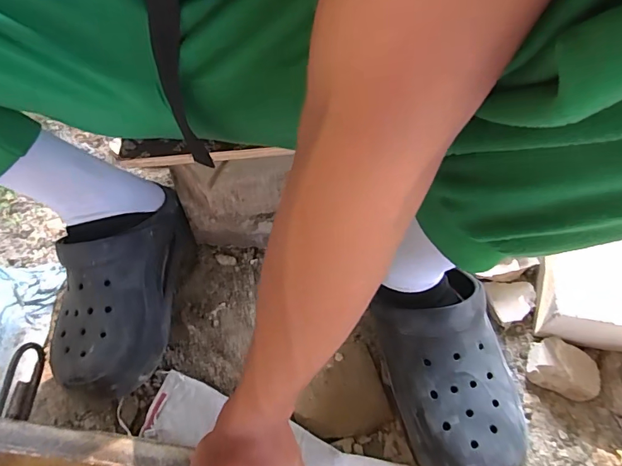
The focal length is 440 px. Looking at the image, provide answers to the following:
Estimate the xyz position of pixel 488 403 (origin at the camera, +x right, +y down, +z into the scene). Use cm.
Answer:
(15.9, 15.3, 39.3)

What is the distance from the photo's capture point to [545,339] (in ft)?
1.544

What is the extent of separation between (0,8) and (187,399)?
1.233 ft

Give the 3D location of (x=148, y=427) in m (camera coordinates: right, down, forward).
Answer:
(-0.167, 0.199, 0.448)

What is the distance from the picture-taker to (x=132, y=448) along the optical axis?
1.138 ft

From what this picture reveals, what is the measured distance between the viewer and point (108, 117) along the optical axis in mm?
407

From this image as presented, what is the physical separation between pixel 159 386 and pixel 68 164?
10.16 inches

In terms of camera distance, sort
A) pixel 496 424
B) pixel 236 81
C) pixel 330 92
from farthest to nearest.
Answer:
pixel 496 424 → pixel 236 81 → pixel 330 92

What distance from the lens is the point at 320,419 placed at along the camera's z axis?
44.7 cm

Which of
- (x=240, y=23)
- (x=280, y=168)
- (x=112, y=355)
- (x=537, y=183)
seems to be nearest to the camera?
(x=537, y=183)

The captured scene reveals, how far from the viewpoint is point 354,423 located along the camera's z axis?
445mm

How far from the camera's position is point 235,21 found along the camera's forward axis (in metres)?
0.281

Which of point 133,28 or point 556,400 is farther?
point 556,400

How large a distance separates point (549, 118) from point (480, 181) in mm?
100

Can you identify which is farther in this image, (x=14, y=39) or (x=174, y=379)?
(x=174, y=379)

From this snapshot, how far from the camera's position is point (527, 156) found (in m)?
0.225

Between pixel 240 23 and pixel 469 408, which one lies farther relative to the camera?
pixel 469 408

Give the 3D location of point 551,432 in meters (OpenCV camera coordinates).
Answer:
(0.244, 0.203, 0.444)

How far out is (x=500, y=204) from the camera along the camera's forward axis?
24.6cm

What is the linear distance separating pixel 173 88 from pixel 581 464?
1.672 ft

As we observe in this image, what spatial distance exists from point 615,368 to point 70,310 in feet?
1.927

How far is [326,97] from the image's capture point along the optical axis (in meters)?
0.165

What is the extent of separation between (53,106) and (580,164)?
16.49 inches
